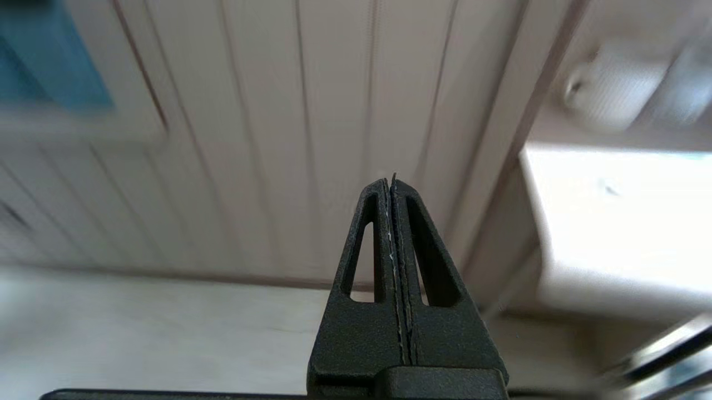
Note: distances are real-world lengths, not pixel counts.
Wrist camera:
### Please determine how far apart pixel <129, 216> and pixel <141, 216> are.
About 3.6cm

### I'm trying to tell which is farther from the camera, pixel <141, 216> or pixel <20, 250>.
Pixel <20, 250>

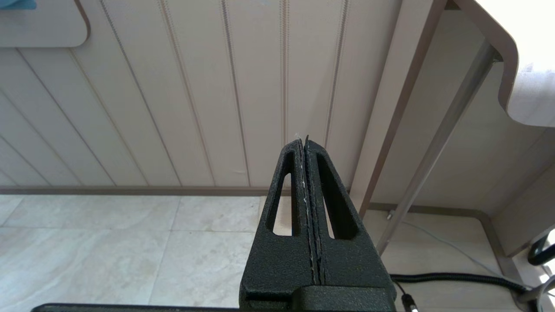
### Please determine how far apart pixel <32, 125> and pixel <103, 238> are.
About 40.9cm

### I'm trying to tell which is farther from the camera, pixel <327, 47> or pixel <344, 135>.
Pixel <344, 135>

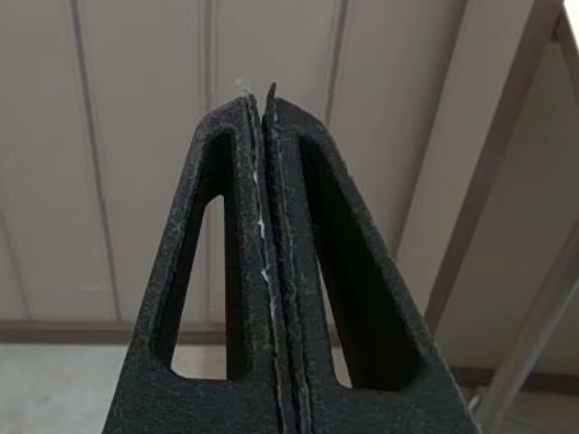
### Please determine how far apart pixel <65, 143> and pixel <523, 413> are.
About 74.1cm

